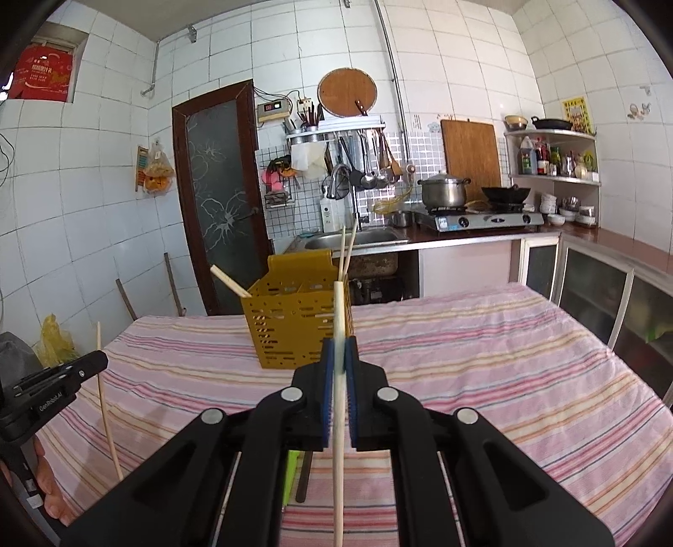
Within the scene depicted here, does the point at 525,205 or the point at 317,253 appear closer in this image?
the point at 317,253

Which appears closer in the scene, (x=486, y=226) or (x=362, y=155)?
(x=486, y=226)

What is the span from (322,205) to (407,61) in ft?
3.926

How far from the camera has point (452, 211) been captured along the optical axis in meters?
1.197

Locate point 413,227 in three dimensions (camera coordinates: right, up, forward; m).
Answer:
(0.422, 0.270, 1.388)

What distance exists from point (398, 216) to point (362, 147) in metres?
0.468

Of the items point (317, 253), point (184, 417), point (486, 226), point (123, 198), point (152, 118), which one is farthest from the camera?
point (152, 118)

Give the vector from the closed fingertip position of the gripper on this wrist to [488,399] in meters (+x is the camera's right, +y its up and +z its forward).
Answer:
(0.184, -0.116, 0.124)

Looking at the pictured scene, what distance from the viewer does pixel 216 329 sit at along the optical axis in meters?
0.521

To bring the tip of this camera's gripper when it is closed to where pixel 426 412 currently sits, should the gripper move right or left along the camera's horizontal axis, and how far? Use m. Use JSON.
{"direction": "right", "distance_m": 0.025}

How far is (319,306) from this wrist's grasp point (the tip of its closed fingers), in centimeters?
21.8

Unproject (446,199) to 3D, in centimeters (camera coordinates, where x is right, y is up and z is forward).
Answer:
(53.8, 38.0, 116.4)

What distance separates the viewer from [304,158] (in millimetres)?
1333

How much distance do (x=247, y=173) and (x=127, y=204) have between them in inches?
33.89

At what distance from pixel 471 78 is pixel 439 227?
4.301 ft

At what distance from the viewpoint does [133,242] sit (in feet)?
4.291

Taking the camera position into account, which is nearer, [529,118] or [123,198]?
[123,198]

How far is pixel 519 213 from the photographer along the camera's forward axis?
43.89 inches

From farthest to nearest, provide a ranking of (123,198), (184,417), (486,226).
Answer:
(123,198) > (486,226) > (184,417)

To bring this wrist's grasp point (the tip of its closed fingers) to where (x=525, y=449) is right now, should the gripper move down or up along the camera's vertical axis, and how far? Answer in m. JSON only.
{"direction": "down", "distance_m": 0.142}

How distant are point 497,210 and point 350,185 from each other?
0.856 meters

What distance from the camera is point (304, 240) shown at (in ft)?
4.646

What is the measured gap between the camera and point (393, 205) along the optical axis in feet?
5.006

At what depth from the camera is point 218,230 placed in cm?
165.0

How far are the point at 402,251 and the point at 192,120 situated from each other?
1.671 m

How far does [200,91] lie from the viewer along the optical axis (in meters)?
1.294

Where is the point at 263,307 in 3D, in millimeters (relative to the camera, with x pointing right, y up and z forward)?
(-104, -45, 356)
